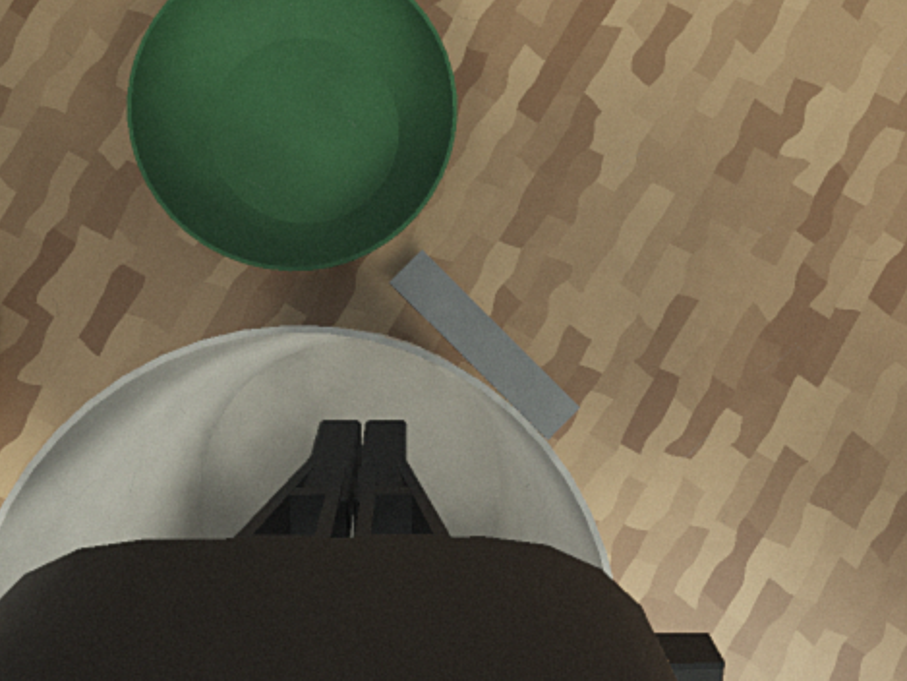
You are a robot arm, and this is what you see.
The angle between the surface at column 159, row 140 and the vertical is 33 deg.
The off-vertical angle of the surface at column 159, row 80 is 30 deg.
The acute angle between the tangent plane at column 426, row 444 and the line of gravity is 90 deg.
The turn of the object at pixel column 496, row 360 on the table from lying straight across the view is 45 deg.
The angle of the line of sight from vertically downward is 4 deg.
